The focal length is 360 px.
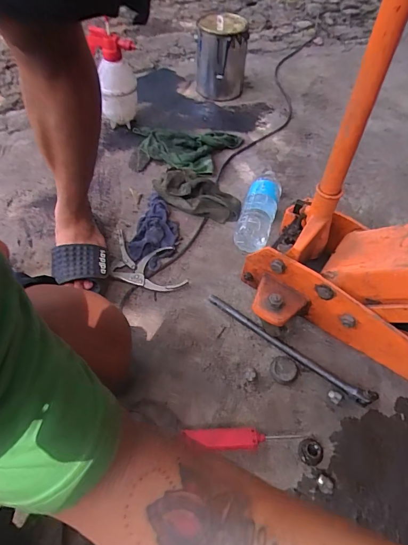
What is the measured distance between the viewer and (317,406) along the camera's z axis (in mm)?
647

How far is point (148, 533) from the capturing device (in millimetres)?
227

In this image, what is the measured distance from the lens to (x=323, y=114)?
118.4cm

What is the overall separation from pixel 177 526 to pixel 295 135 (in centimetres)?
112.7

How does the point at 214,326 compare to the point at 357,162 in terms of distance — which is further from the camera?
the point at 357,162

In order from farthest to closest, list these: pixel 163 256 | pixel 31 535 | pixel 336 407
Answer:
pixel 163 256, pixel 336 407, pixel 31 535

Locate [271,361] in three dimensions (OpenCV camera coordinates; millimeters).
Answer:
(130, 172, 689)

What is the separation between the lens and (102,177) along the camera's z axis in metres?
0.983

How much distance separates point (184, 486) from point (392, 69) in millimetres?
1705

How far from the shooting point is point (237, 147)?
1066mm

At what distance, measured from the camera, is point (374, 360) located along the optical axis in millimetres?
690

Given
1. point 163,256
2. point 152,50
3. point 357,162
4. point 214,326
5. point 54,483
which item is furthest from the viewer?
point 152,50

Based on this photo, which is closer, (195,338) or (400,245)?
(400,245)

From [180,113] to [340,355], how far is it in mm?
882

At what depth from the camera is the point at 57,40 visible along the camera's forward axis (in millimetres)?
470

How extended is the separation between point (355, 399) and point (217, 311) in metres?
0.304

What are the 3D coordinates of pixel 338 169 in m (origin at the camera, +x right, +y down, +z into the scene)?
(0.210, -0.161, 0.560)

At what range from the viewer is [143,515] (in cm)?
23.1

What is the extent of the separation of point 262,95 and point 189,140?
39.9 centimetres

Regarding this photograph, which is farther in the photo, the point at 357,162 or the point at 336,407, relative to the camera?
the point at 357,162

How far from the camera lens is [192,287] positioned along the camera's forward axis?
0.786 metres

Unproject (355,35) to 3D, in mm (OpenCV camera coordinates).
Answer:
(691, -1078, 1635)

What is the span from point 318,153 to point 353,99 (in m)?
0.641
